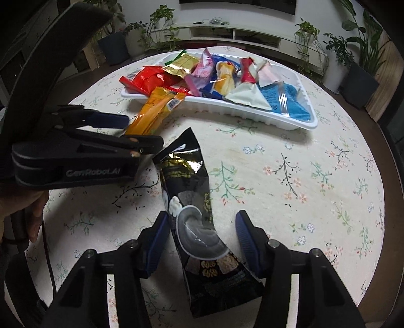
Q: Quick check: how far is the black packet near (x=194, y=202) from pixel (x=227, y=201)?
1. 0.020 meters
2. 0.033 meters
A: 2
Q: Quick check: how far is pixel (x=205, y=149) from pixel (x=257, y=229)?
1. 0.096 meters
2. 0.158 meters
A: 1
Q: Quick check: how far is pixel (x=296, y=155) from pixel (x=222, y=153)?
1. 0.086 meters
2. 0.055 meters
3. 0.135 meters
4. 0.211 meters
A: 1
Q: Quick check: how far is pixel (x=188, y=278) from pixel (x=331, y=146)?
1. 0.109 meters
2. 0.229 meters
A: 2
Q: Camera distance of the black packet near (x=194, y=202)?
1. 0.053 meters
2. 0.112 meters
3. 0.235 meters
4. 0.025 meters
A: 2
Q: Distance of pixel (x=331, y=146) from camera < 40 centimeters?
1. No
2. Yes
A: 2
